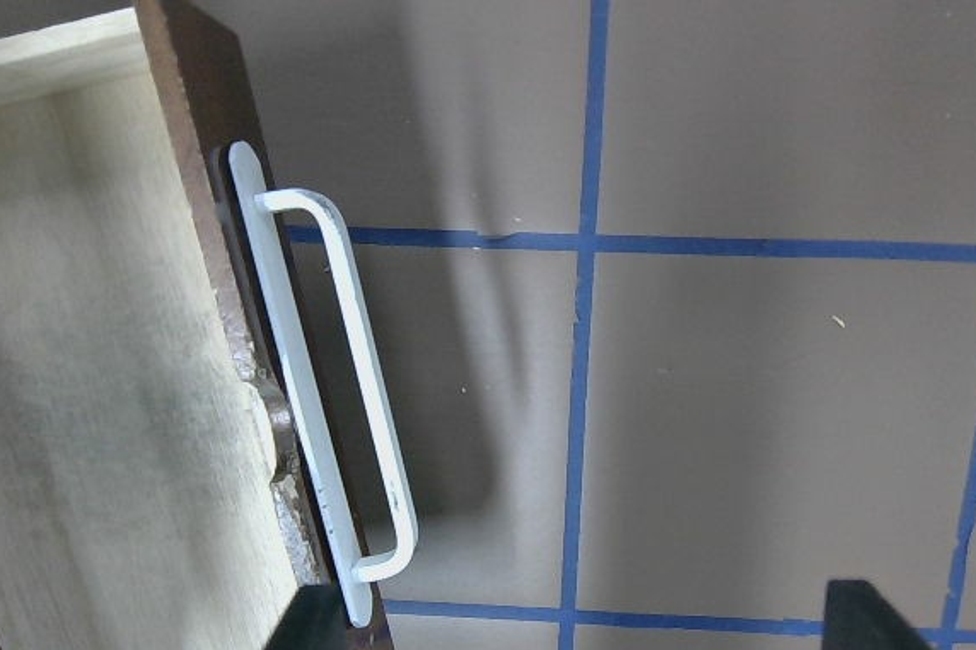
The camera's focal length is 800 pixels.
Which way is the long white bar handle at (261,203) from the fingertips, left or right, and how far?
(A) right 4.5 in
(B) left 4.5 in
(B)
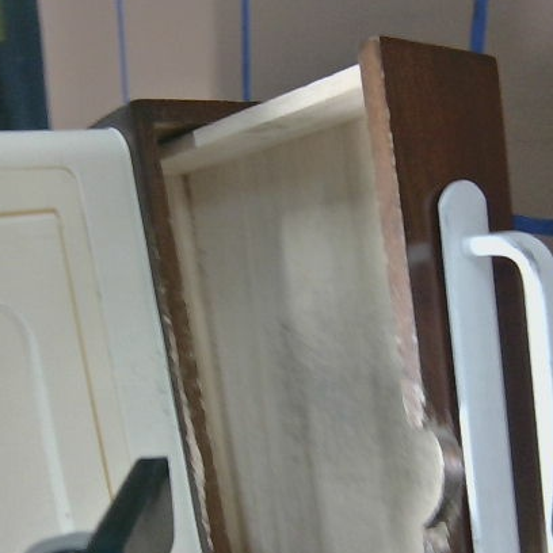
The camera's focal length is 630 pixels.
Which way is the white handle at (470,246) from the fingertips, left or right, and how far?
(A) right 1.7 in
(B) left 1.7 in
(A)
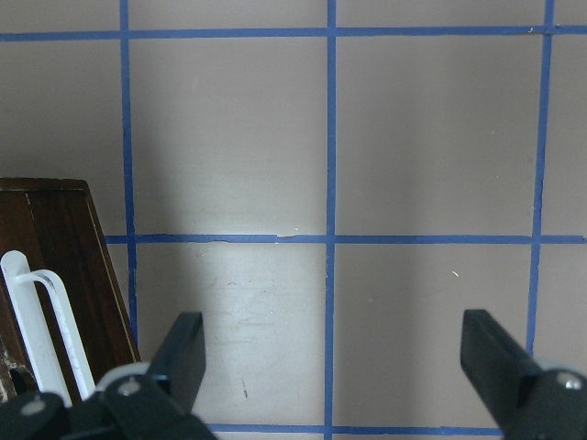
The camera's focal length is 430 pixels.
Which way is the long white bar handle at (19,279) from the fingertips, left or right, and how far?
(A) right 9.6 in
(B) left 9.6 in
(B)
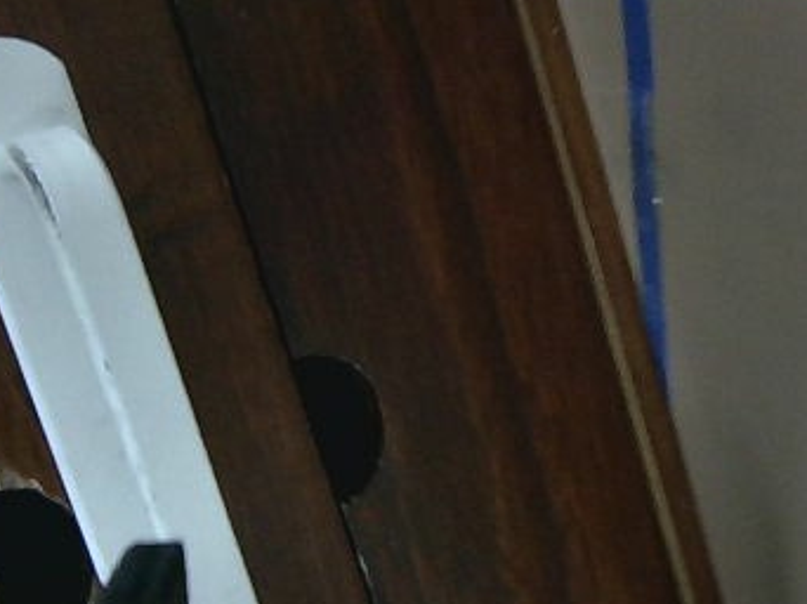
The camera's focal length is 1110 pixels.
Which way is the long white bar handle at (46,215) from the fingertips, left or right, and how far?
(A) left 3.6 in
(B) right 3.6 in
(A)
